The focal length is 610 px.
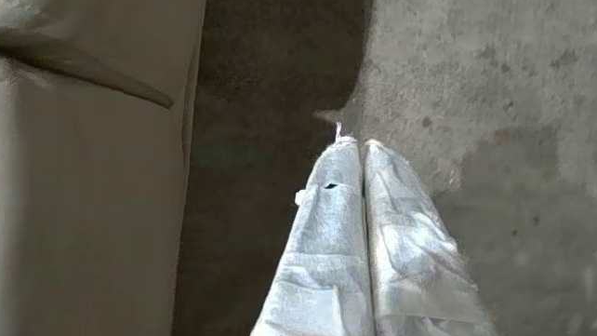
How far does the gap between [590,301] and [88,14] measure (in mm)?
539

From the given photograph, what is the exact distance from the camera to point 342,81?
1.895 ft

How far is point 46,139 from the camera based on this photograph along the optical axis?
0.611 ft

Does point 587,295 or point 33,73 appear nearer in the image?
point 33,73

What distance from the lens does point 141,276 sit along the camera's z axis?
0.308 metres

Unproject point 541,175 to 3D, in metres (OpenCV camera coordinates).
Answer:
(0.232, 0.008, 0.574)

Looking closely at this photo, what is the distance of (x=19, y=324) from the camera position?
17.1cm

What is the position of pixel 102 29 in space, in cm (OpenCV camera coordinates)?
(-7.2, -5.1, 22.5)

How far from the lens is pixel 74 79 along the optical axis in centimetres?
22.9

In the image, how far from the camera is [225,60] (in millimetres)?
580

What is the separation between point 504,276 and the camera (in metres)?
0.576

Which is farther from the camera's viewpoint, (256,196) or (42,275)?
(256,196)

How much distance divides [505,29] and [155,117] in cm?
37.6

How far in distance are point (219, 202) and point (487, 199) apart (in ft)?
0.841

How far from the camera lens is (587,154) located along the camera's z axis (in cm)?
57.2

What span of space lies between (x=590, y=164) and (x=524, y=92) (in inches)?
3.69

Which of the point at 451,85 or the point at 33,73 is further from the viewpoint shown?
the point at 451,85

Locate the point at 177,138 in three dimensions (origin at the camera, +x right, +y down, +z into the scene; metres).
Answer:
(-0.078, -0.019, 0.391)

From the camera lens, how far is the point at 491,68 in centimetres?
57.4

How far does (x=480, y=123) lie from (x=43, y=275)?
47.0 cm

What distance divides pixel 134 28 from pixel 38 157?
10.0 centimetres
